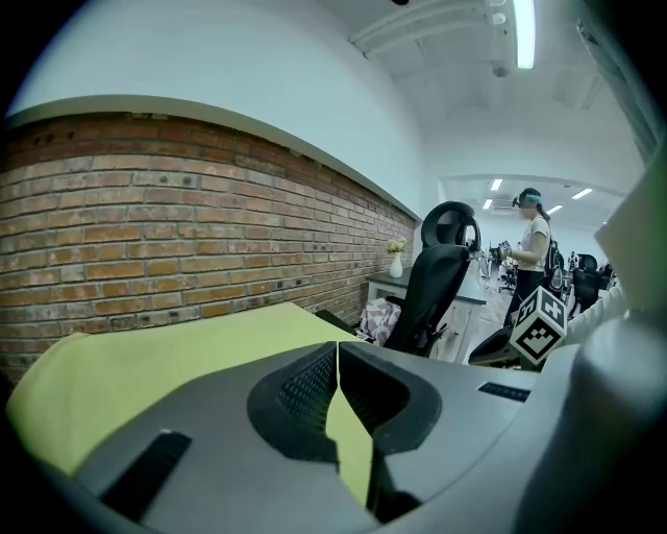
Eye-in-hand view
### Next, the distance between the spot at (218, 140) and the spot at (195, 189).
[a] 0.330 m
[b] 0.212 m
b

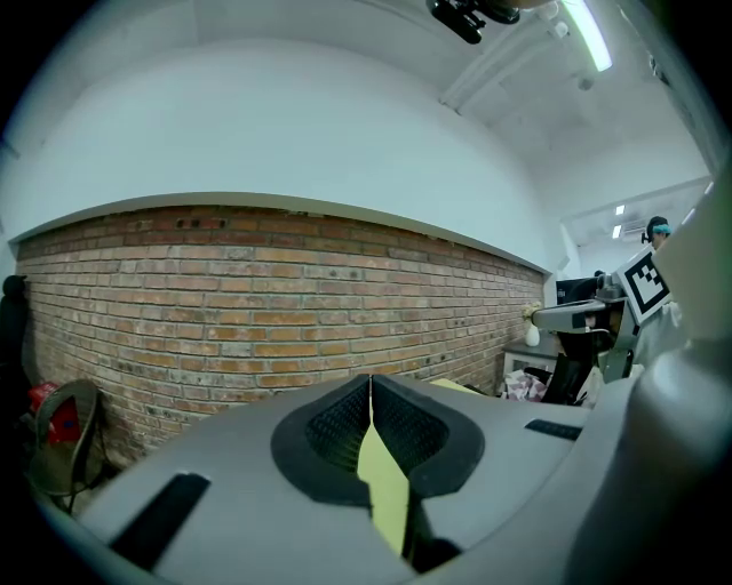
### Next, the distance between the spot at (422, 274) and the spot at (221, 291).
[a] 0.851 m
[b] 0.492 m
a

